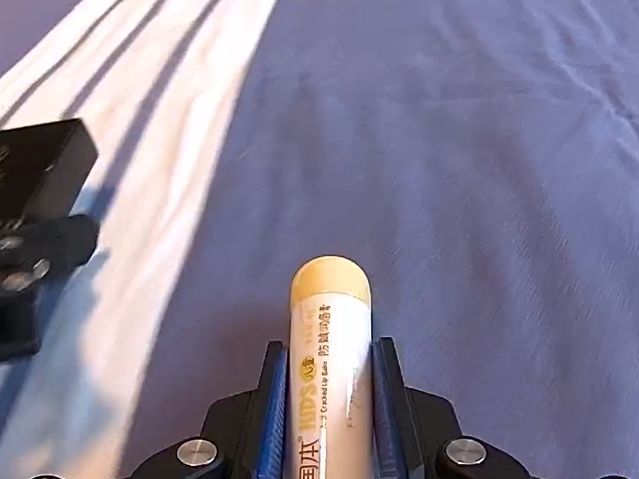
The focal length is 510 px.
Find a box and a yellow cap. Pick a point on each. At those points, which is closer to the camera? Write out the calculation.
Box: at (5, 180), depth ≈ 15.7 cm
Yellow cap: at (331, 282), depth ≈ 12.4 cm
Comparison: 12.4 < 15.7
Answer: yellow cap
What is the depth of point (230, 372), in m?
0.137
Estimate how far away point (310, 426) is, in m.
0.101
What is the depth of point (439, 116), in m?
0.219
